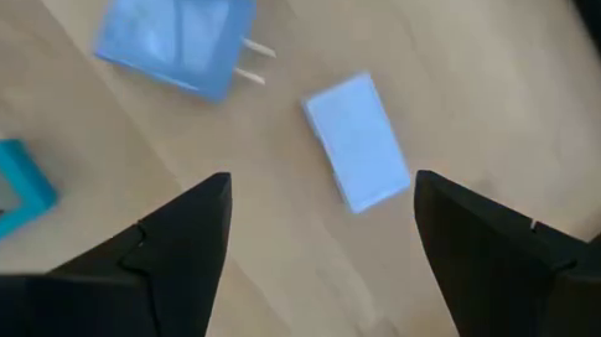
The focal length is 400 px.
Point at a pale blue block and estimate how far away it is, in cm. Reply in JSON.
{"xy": [347, 118], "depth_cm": 19.4}
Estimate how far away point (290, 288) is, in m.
0.208
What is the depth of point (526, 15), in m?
0.229
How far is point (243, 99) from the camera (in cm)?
19.7
